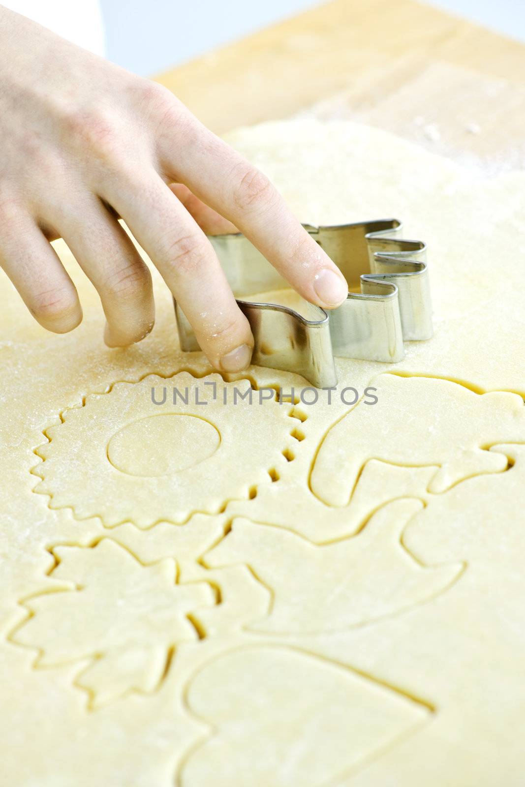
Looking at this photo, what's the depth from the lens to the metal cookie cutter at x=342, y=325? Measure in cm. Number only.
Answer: 36.8
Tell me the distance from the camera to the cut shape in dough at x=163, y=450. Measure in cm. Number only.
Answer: 34.7
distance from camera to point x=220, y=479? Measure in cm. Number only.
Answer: 33.4
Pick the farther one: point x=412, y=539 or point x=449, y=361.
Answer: point x=449, y=361
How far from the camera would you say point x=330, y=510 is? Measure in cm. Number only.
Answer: 32.0
